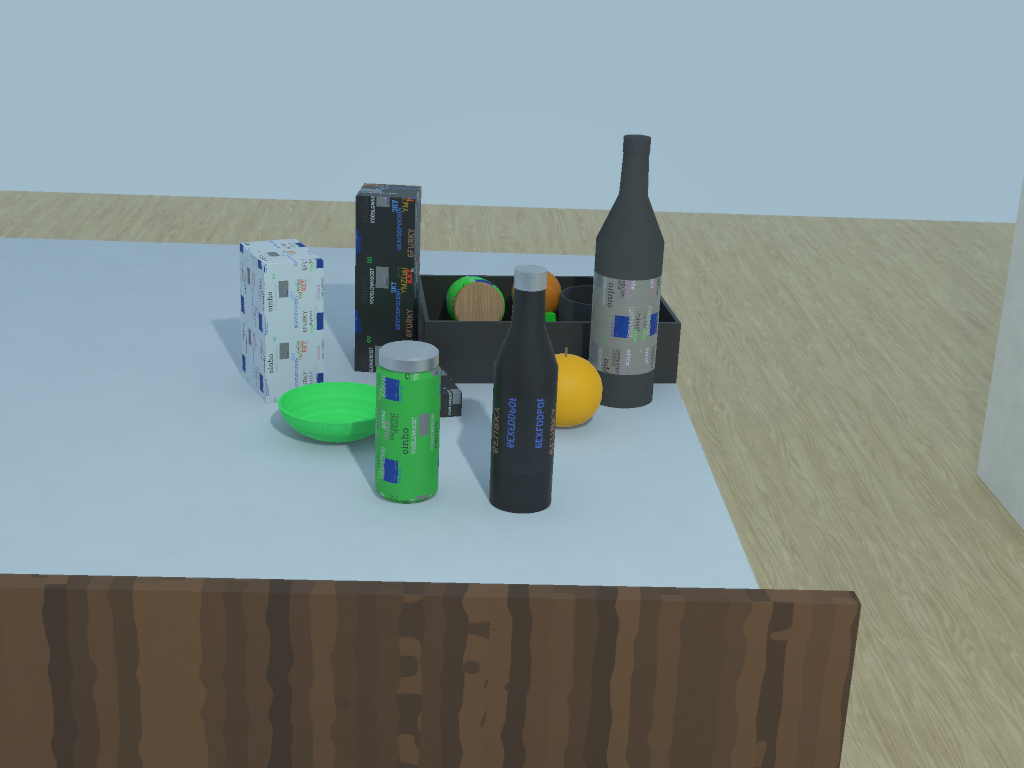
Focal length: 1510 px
1. Compute the real length of the bottle at column 627, row 286.
Around 0.31 meters
2. Compared to 0.04 meters, is the bottle at column 627, row 286 wider? Reply YES or NO.
YES
3. The bottle at column 627, row 286 is how far from the camera?
Around 1.65 meters
